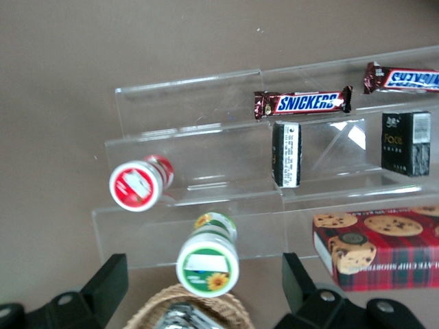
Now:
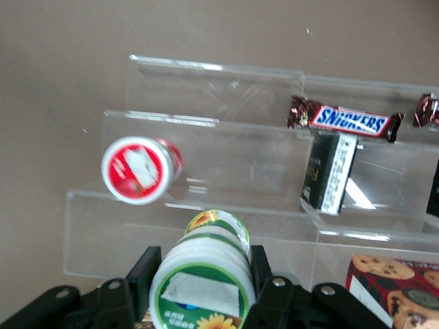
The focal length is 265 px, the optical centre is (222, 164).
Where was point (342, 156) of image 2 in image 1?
[290, 141]
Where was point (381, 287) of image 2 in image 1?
[326, 236]
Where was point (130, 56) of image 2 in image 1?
[116, 90]
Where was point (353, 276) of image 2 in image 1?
[314, 231]
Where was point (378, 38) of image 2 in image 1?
[321, 22]
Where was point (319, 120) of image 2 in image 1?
[280, 108]
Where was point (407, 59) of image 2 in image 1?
[351, 35]
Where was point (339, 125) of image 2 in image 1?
[297, 108]
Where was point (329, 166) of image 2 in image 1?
[281, 151]
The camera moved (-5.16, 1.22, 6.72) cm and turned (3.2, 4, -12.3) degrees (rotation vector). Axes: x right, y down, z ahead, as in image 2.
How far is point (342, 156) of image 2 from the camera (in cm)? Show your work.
Same point in image 1: (290, 141)
Lens distortion: small
Corrected for the turn = (290, 141) rotated by (-3.2, -4, 12.3) degrees = (272, 169)
Parallax in x = 272 − 342 = -70 px
Pixels from centre = 272 − 222 = 50 px
Depth = (focal length × move right − pixels from centre × move ahead) ÷ parallax = (265 × (-5.16) − 50 × 6.72) ÷ (-70) = (-1367.4 − 336) ÷ (-70) = -1703.4 ÷ (-70) = 24.3 cm
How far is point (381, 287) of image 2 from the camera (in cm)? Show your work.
Same point in image 1: (326, 236)
Lens distortion: small
Corrected for the turn = (326, 236) rotated by (-3.2, -4, 12.3) degrees = (288, 269)
Parallax in x = 288 − 381 = -93 px
Pixels from centre = 288 − 222 = 66 px
Depth = (focal length × move right − pixels from centre × move ahead) ÷ parallax = (265 × (-5.16) − 66 × 6.72) ÷ (-93) = (-1367.4 − 443.52) ÷ (-93) = -1810.92 ÷ (-93) = 19.5 cm
